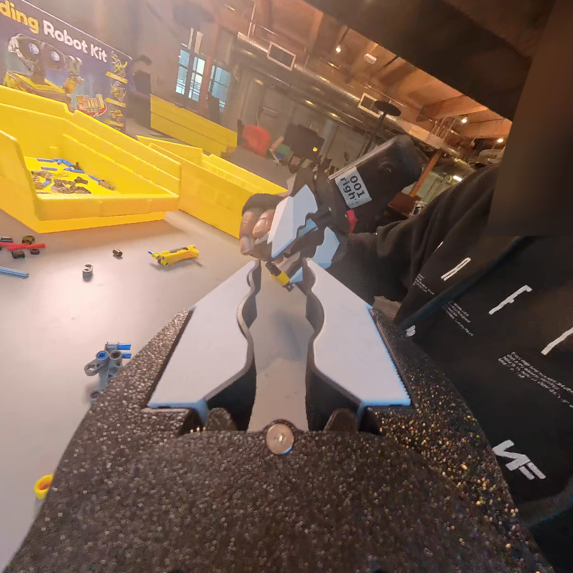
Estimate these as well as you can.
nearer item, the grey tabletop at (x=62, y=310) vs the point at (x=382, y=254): The grey tabletop at (x=62, y=310)
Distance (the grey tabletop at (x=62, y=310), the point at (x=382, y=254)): 44.4 cm
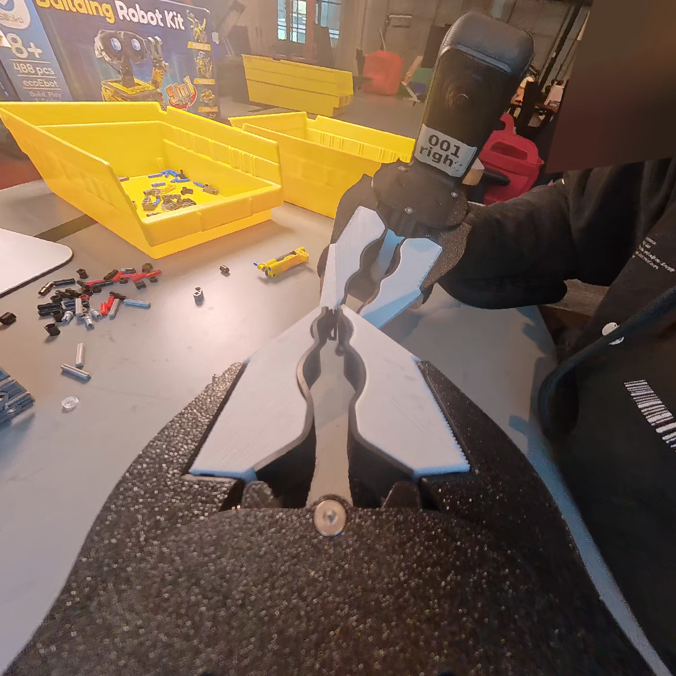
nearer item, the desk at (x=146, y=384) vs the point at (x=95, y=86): The desk at (x=146, y=384)
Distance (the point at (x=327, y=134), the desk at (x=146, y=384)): 59.2 cm
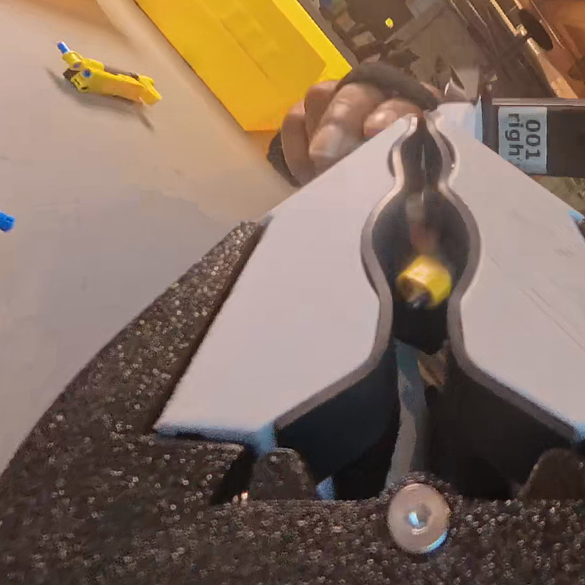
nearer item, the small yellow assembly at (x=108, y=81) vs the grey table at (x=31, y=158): The grey table
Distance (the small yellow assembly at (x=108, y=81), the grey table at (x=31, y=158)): 9.7 cm
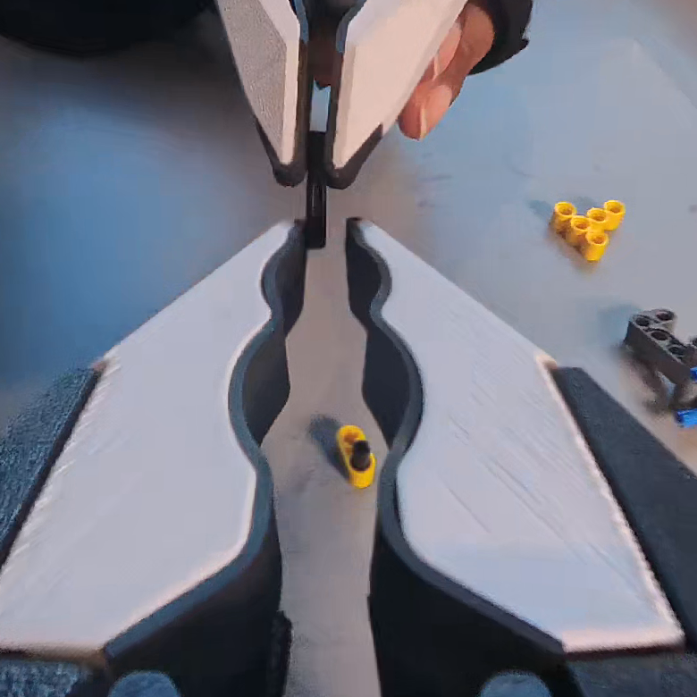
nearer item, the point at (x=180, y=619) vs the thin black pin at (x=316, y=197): The point at (x=180, y=619)
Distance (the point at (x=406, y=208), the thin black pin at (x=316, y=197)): 12.3 cm
